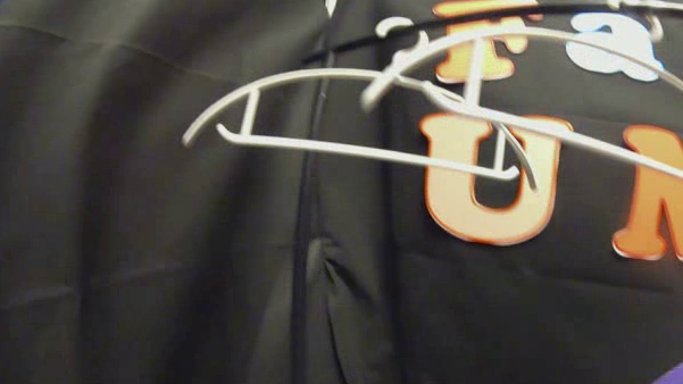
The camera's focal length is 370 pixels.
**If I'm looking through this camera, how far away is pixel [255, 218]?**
69.0 cm

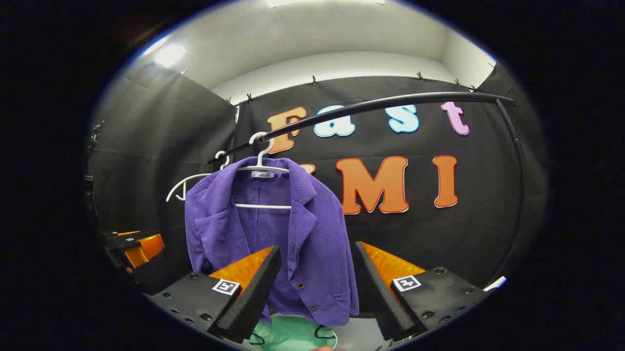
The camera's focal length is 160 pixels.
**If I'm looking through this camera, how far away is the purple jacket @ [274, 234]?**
37.7 cm

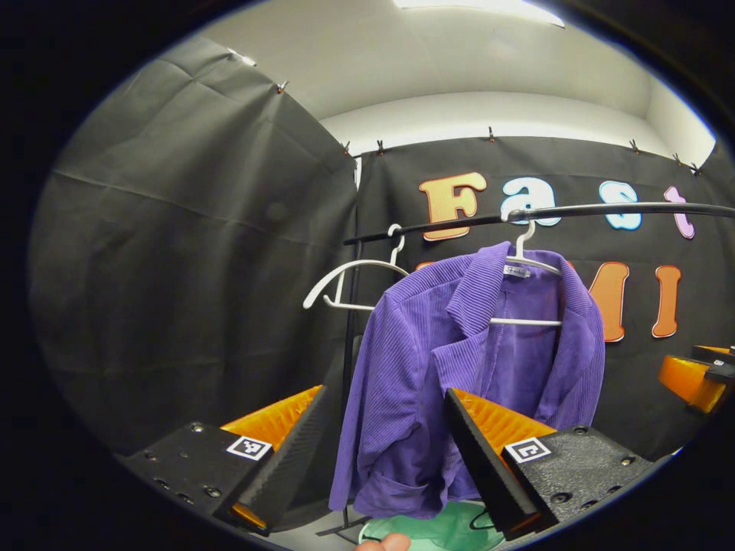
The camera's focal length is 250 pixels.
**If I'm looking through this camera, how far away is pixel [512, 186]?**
64.5 cm

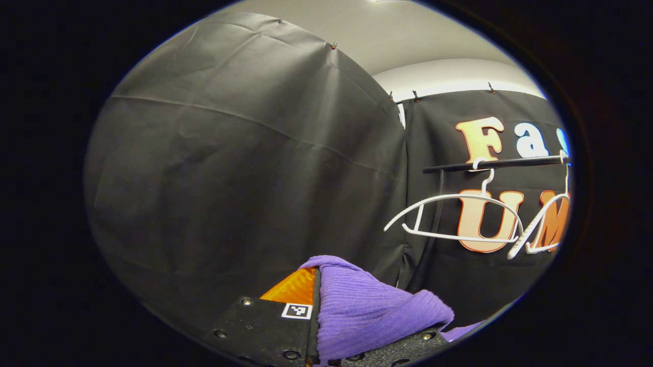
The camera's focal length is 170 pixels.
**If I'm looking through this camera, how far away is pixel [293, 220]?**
35.3 cm

